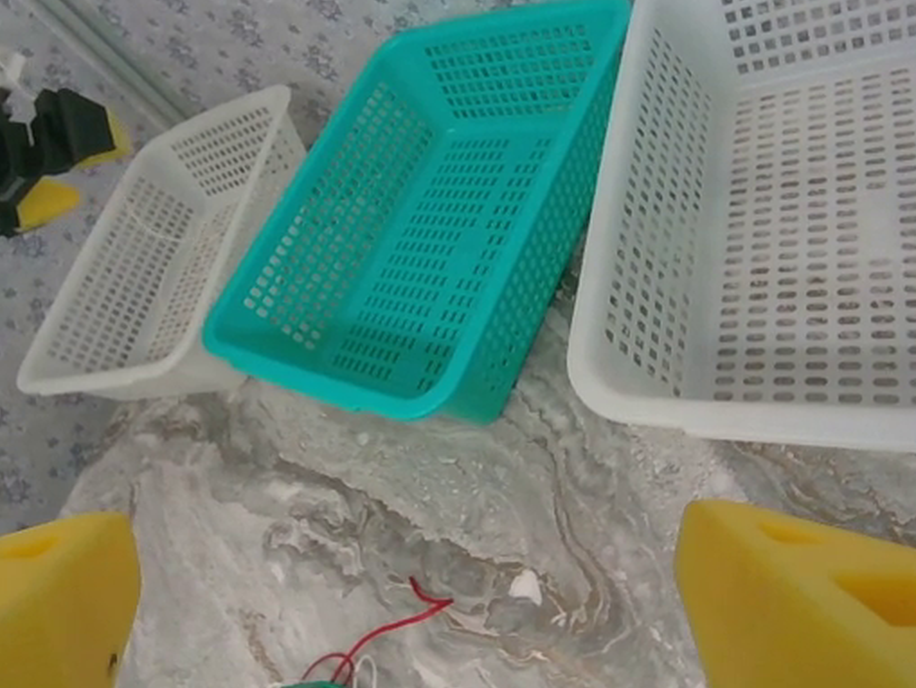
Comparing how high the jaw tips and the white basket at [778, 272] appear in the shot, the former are lower.
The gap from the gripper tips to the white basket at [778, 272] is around 40.9 cm.
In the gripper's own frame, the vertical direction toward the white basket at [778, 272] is down.
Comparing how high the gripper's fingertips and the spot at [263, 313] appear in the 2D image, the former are lower.
